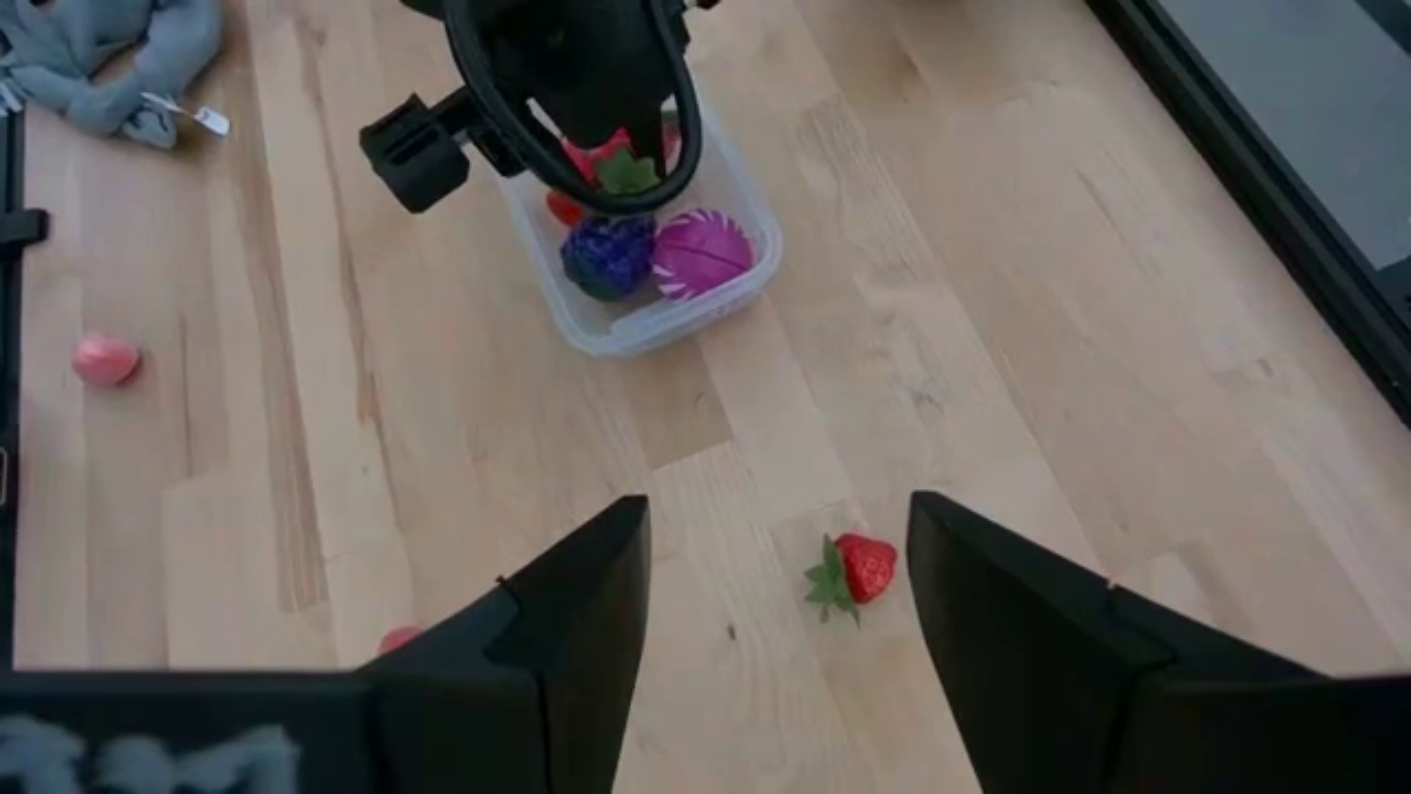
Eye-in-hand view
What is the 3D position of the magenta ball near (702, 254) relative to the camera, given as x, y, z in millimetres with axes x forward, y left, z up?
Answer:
(367, 3, 76)
